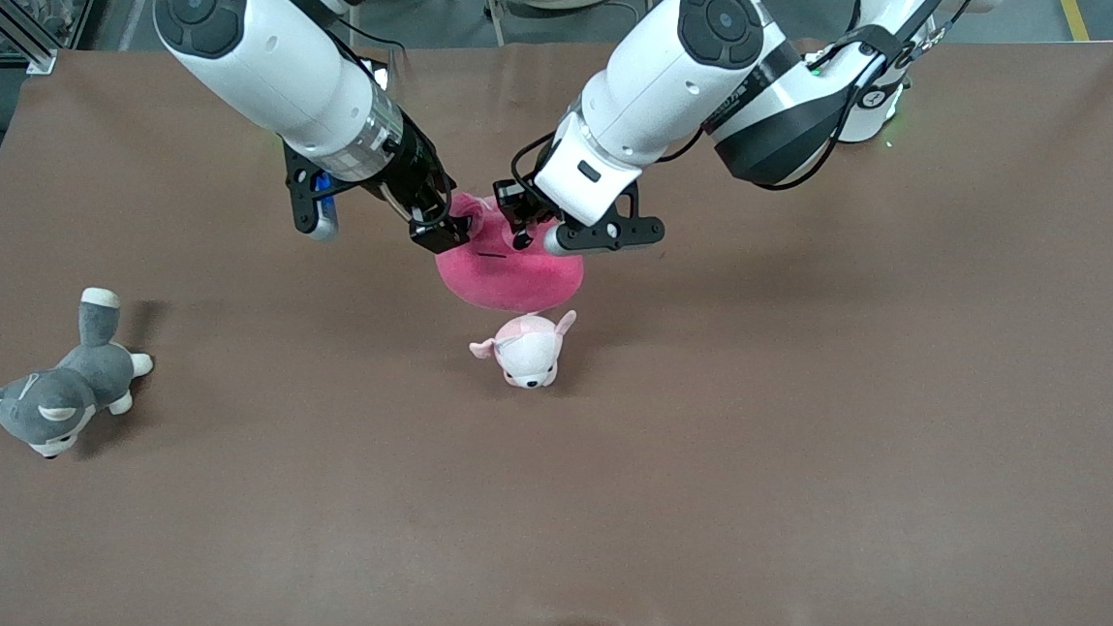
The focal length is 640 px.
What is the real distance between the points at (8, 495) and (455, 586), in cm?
76.2
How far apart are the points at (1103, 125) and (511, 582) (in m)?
1.44
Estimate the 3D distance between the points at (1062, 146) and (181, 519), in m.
1.76
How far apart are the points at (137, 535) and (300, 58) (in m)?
0.94
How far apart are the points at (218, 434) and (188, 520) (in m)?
0.14
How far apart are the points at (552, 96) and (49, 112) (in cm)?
105.3
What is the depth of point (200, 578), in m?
1.01
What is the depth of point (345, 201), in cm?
125.1
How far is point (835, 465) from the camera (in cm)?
105.3
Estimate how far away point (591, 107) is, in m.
0.51
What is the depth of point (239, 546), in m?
1.03
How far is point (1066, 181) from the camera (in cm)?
124.5
